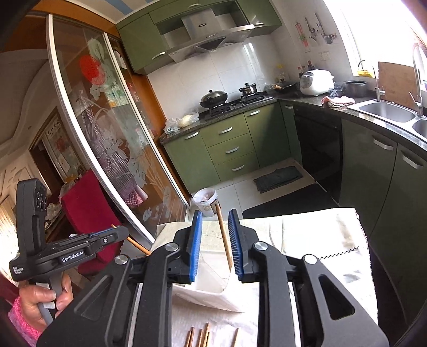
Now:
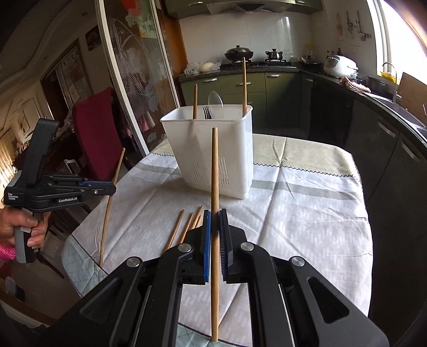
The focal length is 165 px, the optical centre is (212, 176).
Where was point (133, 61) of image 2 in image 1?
[107, 139]
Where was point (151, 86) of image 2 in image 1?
[133, 159]
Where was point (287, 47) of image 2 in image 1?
[258, 74]
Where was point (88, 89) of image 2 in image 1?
[76, 158]
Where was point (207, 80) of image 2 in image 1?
[189, 136]
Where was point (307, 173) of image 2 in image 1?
hidden
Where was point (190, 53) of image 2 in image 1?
[166, 108]
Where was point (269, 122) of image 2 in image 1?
[260, 162]
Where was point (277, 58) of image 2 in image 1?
[251, 92]
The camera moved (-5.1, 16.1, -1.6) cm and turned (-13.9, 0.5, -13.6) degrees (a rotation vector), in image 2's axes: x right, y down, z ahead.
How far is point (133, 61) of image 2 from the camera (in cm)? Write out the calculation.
Match in image 1: (107, 139)
Lens distortion: too large to triangulate
Depth ≈ 75.9 cm
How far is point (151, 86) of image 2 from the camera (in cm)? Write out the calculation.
Match in image 1: (133, 159)
Lens distortion: too large to triangulate
Depth ≈ 101.5 cm
